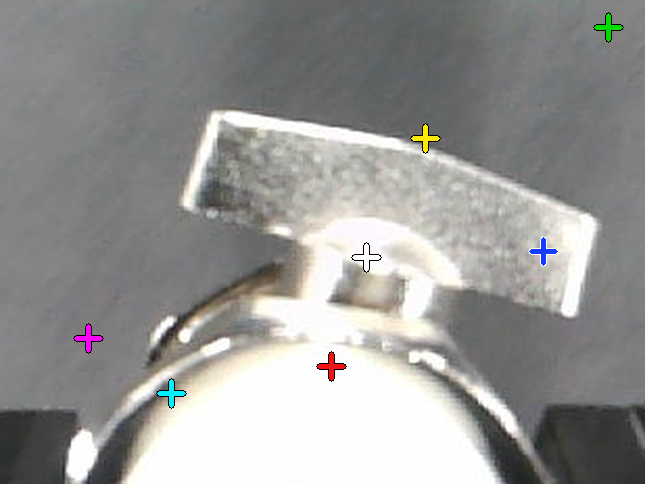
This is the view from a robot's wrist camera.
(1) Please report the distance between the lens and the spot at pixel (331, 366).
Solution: ~10.6 centimeters
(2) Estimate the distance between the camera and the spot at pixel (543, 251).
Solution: ~14.4 centimeters
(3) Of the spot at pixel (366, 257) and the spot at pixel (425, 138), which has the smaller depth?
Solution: the spot at pixel (366, 257)
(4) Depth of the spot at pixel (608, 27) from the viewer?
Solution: ~24.6 centimeters
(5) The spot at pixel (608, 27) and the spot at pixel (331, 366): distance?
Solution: ~16.8 centimeters
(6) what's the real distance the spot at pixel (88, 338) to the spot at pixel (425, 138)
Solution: ~9.3 centimeters
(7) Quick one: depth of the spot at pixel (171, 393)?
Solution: ~10.6 centimeters
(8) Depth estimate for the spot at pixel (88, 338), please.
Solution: ~24.4 centimeters
